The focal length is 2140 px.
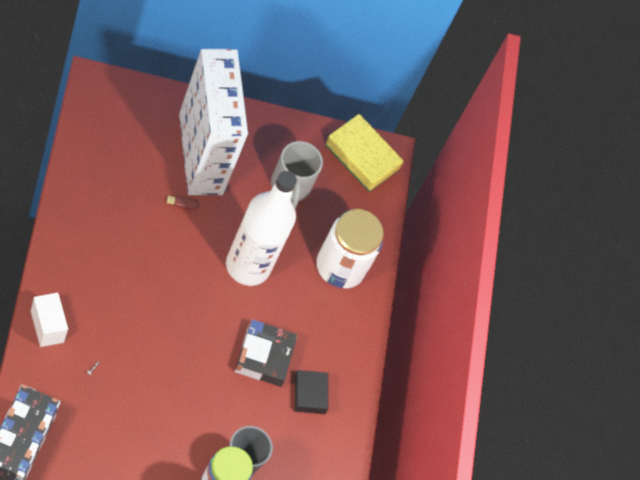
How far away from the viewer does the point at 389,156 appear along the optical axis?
143.44 inches

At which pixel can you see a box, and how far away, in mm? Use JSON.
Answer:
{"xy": [266, 353], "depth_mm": 3431}

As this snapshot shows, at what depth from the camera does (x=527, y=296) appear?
4.715m

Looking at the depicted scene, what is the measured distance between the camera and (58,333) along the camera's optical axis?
3.351m

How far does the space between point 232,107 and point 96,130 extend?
291 millimetres

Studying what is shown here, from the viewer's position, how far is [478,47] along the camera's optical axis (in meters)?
4.983

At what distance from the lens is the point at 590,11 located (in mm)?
5104

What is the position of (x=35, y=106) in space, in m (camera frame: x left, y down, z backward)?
(0.618, -0.290, -4.647)

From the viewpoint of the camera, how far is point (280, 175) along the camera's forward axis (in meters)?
3.267

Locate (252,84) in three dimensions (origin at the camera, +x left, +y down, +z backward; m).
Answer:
(0.125, -0.287, -3.952)

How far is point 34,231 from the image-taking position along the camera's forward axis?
3.466 m

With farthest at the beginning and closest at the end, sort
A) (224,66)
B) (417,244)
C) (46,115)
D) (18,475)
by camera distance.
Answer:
1. (46,115)
2. (417,244)
3. (224,66)
4. (18,475)

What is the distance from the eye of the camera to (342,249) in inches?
135.62

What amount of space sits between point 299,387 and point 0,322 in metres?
1.165

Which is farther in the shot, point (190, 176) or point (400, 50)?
point (400, 50)

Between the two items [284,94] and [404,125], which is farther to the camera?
[404,125]

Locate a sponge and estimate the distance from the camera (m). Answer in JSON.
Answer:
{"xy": [364, 153], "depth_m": 3.635}

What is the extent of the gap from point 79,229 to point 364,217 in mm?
465

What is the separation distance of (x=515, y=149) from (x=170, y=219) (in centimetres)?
152.5
